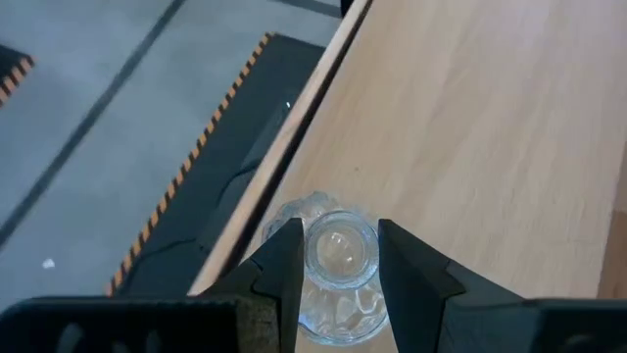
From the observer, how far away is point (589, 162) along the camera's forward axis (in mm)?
200

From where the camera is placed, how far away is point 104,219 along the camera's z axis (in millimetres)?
1312

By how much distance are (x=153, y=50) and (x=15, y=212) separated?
96.2 centimetres

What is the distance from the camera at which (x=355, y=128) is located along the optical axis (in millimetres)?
227

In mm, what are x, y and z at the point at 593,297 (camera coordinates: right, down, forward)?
(155, 65, 175)

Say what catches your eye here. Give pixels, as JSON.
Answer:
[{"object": "small clear vase", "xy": [338, 269]}]

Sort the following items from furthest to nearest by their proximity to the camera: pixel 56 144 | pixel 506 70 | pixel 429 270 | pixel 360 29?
pixel 56 144 > pixel 360 29 > pixel 506 70 > pixel 429 270

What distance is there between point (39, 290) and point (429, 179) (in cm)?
162.5

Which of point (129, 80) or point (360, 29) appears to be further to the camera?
point (129, 80)

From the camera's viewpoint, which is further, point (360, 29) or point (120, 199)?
point (120, 199)

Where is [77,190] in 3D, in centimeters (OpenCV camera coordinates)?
(-104.5, 4.6, 137.4)

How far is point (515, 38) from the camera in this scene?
0.237 meters

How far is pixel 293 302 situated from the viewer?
0.073 meters

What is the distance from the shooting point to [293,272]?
7.2 centimetres

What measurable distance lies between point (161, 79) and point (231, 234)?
1.445 m

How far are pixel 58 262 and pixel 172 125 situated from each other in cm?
71.7

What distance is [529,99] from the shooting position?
21.9 cm

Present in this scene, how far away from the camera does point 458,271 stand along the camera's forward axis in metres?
0.069
